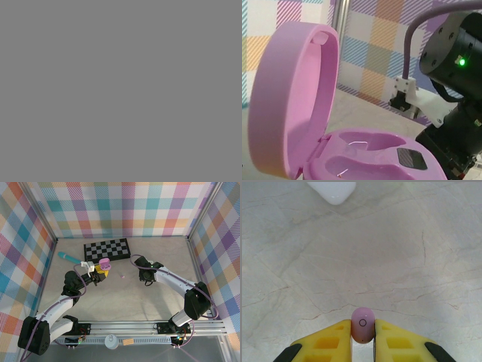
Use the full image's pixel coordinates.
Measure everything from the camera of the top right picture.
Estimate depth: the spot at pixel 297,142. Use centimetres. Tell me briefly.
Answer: The depth is 8.5 cm.
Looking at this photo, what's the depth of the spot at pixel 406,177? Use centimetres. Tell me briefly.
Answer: Estimated at 6.8 cm.
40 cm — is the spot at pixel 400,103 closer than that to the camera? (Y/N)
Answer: Y
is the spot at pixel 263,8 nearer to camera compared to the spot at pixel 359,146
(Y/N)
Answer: N
